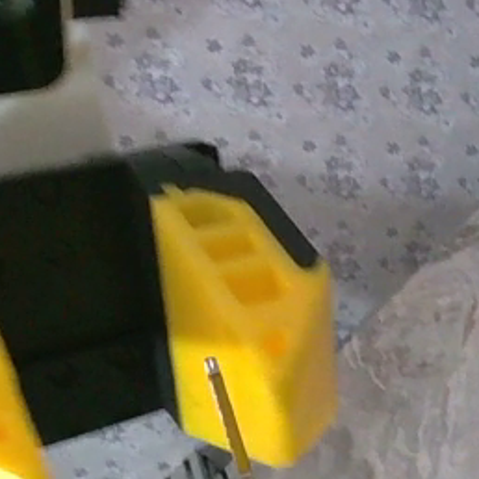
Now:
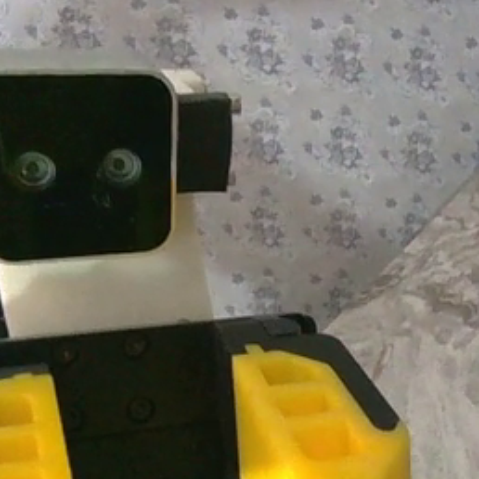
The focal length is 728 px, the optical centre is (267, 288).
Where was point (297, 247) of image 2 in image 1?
[373, 199]
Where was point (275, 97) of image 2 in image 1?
[351, 38]
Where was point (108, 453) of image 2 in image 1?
moved
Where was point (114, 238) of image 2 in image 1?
moved
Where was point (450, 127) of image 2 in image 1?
out of view
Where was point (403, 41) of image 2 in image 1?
out of view
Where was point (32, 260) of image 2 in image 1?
moved
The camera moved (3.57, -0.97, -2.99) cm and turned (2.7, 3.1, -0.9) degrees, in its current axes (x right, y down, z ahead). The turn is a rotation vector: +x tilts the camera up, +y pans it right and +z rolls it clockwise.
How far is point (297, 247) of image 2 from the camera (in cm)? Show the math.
In image 1: (373, 199)
Lens distortion: small
Without the rotation = (373, 199) rotated by (-2.7, -3.1, 0.9) degrees = (334, 235)
Parallax in x = 334 - 297 = 37 px
Pixels from centre = 334 - 267 = 67 px
Depth = (focal length * move right - pixels from centre * move ahead) / parallax = (728 * 3.57 - 67 * (-2.99)) / 37 = (2598.96 - (-200.33)) / 37 = 2799.29 / 37 = 75.7 cm
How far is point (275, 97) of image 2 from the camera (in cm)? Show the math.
In image 1: (351, 38)
Lens distortion: small
Without the rotation = (351, 38) rotated by (-2.7, -3.1, 0.9) degrees = (314, 78)
Parallax in x = 314 - 275 = 39 px
Pixels from centre = 314 - 267 = 47 px
Depth = (focal length * move right - pixels from centre * move ahead) / parallax = (728 * 3.57 - 47 * (-2.99)) / 39 = (2598.96 - (-140.53)) / 39 = 2739.49 / 39 = 70.2 cm
